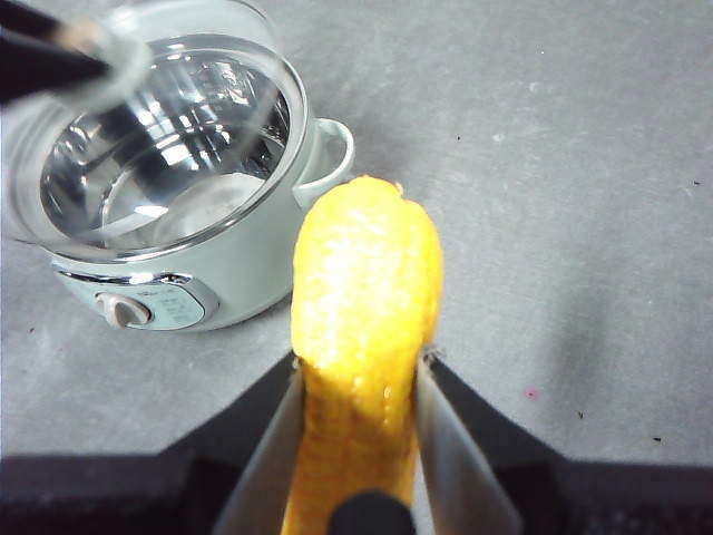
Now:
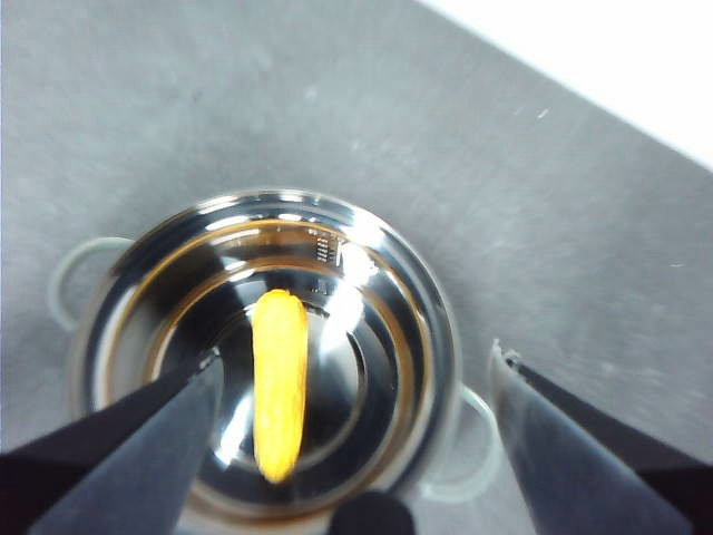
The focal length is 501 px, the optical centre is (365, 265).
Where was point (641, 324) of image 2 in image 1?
[514, 103]
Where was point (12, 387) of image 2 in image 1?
[4, 288]
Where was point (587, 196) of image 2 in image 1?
[449, 33]
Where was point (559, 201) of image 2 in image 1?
[426, 43]
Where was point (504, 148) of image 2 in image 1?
[372, 25]
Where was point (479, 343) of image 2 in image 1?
[377, 156]
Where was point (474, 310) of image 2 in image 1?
[368, 136]
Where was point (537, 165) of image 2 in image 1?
[402, 27]
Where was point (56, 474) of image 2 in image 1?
on the gripper
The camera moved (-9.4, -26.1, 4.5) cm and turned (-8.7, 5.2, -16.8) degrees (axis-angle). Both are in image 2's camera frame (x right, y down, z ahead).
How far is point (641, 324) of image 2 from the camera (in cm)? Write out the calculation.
Same point in image 1: (514, 103)
Lens distortion: small
With the camera's turn undone = (514, 103) rotated by (8.7, -5.2, 16.8) degrees = (525, 67)
Shift in y = 67 - 324 = -257 px
Pixels from centre = 67 - 265 = -198 px
Depth = (focal length × move down - pixels from centre × move ahead) / shift = (501 × (-26.1) - (-198) × 4.5) / (-257) = (-13076.1 - (-891)) / (-257) = -12185.1 / (-257) = 47.4 cm
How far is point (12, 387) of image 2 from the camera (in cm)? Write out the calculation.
Same point in image 1: (4, 288)
Lens distortion: small
With the camera's turn undone = (4, 288) rotated by (8.7, -5.2, 16.8) degrees = (-57, 88)
Shift in y = 88 - 387 = -299 px
Pixels from centre = 88 - 265 = -177 px
Depth = (focal length × move down - pixels from centre × move ahead) / shift = (501 × (-26.1) - (-177) × 4.5) / (-299) = (-13076.1 - (-796.5)) / (-299) = -12279.6 / (-299) = 41.1 cm
